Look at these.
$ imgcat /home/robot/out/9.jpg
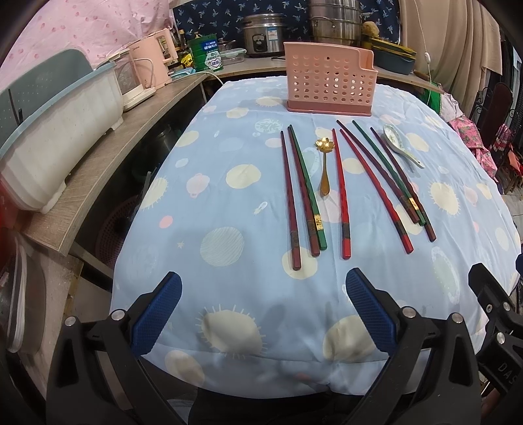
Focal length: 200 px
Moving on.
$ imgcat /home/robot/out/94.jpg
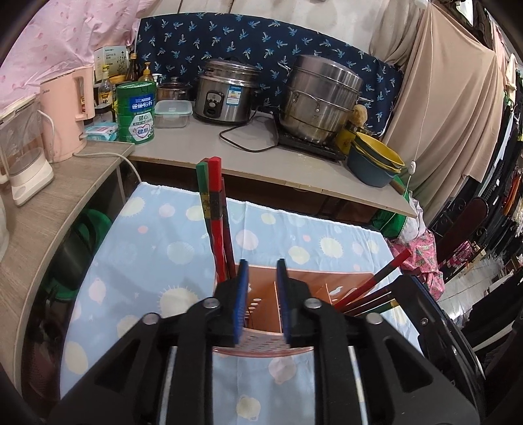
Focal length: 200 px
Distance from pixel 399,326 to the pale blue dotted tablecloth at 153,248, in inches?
approx 20.5 in
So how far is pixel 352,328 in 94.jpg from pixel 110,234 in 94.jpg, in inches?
It's about 15.5 in.
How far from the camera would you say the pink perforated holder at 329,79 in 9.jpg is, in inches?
Somewhere near 11.9 in.
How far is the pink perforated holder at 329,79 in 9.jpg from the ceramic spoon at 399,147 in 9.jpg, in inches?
Looks like 7.1 in.
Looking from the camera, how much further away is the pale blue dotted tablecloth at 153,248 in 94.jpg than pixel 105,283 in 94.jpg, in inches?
The gap is 3.0 in.
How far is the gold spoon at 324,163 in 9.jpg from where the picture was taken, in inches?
Depth: 10.5 in.
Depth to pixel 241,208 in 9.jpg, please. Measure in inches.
Roughly 9.2 in.
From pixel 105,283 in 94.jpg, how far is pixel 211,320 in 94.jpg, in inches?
Looks like 11.1 in.
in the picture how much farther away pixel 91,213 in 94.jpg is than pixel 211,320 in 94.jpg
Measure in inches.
It's 16.4 in deeper.
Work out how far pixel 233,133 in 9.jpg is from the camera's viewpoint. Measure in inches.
13.4 in from the camera.
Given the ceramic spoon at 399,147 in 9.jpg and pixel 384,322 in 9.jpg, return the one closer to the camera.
Pixel 384,322 in 9.jpg, by the look of it.
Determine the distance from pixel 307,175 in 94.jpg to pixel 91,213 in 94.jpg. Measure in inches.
roughly 28.6 in
